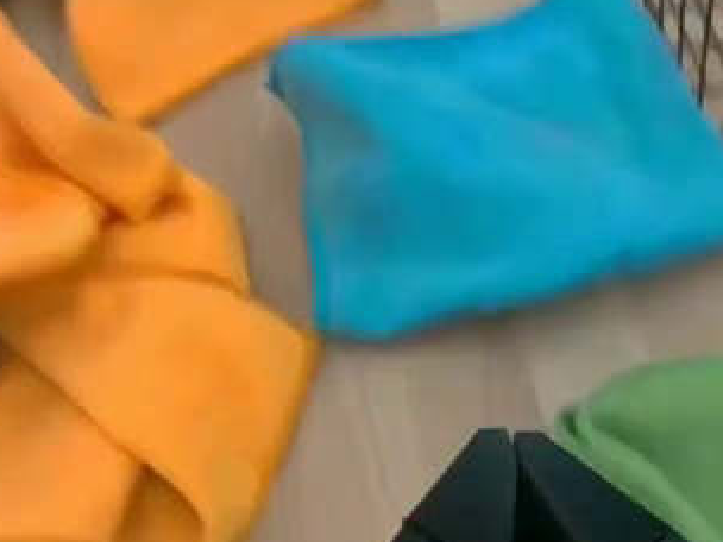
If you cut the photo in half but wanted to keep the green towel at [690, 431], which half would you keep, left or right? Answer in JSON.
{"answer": "right"}
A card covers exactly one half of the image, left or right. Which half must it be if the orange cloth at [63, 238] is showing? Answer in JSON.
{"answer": "right"}
